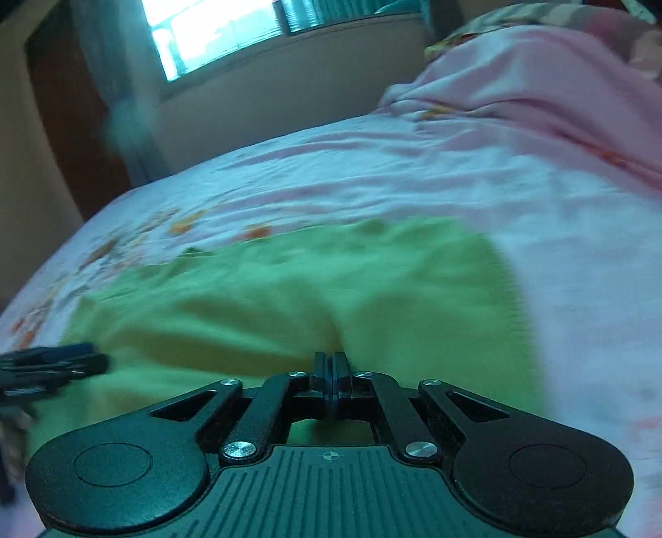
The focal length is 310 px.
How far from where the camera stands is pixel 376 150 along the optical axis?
1.493 ft

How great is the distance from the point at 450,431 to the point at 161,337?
7.21 inches

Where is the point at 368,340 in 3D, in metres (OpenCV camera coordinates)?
(0.018, 0.030, 0.159)

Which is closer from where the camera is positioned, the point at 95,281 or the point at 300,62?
the point at 95,281

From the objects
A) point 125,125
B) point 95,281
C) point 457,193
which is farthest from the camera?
point 125,125

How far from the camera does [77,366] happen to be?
17.6 cm

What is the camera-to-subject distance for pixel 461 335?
0.152m

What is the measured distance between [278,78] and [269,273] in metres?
1.503

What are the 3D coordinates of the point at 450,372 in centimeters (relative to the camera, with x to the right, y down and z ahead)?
(5.6, 4.3, 13.7)

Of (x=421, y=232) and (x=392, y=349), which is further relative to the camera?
(x=421, y=232)

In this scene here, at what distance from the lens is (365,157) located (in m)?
0.435

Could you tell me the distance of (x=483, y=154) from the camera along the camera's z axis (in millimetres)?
345

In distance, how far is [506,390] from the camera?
120 millimetres

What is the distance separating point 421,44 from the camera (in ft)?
3.667

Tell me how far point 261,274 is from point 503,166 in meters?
0.297

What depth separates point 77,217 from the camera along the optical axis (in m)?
1.733

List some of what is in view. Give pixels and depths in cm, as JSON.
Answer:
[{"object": "green cloth", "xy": [290, 298], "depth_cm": 19.4}]

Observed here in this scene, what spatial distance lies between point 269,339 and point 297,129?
1.520m
